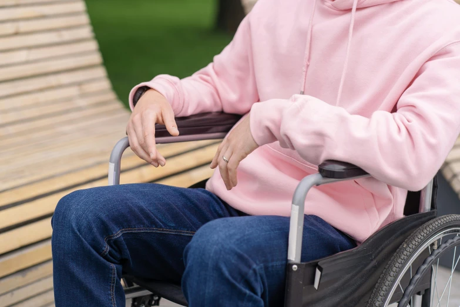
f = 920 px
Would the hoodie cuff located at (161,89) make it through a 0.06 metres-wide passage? no
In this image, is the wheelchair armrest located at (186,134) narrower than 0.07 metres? yes
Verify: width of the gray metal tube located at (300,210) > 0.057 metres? no
